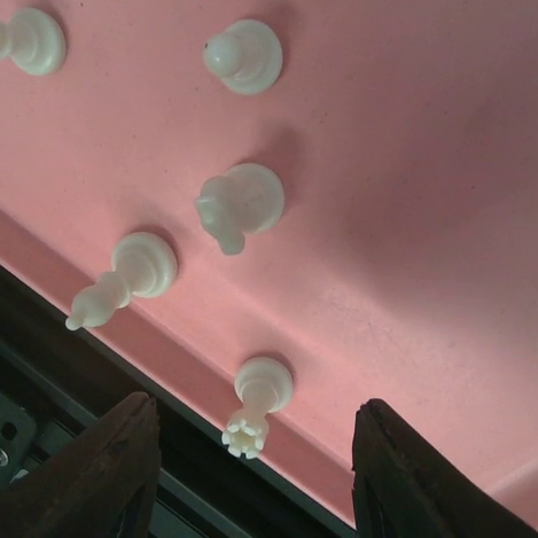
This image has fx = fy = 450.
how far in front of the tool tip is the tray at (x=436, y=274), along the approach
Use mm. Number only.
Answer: 28
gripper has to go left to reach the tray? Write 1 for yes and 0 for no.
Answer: 0
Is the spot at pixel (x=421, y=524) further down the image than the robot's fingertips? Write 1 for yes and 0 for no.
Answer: 1
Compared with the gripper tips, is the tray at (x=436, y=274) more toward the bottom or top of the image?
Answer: top
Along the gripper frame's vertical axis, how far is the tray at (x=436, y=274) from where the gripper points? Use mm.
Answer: 21 up
